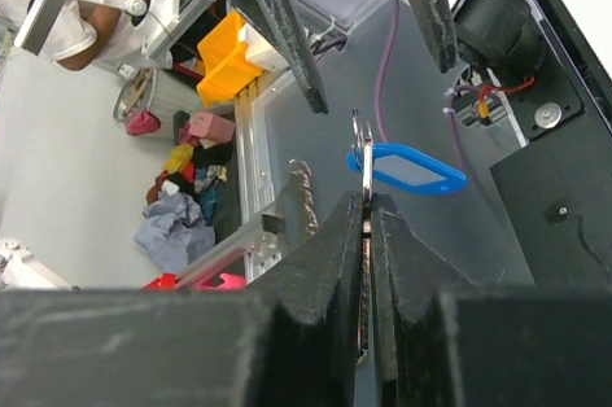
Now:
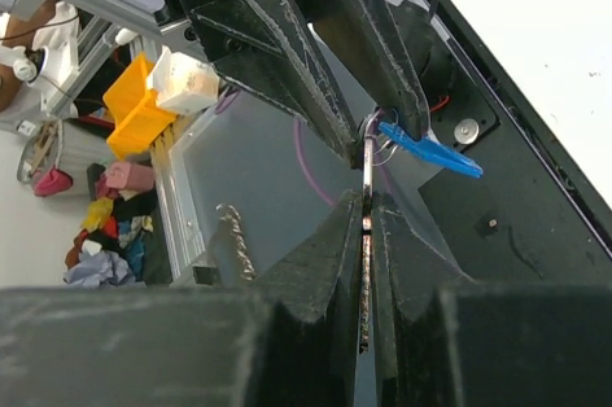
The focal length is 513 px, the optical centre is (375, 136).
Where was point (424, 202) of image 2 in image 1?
[494, 182]
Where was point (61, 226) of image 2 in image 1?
[146, 164]
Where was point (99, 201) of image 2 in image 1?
[181, 146]
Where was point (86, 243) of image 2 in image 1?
[165, 183]
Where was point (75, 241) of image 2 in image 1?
[156, 180]
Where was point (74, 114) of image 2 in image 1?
[169, 61]
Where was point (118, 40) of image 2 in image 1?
out of view
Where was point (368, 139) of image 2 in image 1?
moved
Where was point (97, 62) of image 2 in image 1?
[196, 13]
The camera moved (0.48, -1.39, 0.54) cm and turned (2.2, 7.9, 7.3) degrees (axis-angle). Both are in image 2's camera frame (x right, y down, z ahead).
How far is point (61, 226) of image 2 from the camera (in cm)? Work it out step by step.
In image 1: (146, 164)
Lens distortion: small
Corrected for the turn = (146, 164) rotated by (-2.2, -7.9, -7.3) degrees = (61, 223)
Parallax in y = 223 - 226 = -3 px, too small to triangulate
Depth by eye ≈ 243.8 cm
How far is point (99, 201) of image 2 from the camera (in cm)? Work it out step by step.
In image 1: (181, 146)
Lens distortion: small
Corrected for the turn = (181, 146) rotated by (-2.2, -7.9, -7.3) degrees = (99, 198)
Parallax in y = 198 - 201 = -3 px, too small to triangulate
Depth by eye ≈ 242.0 cm
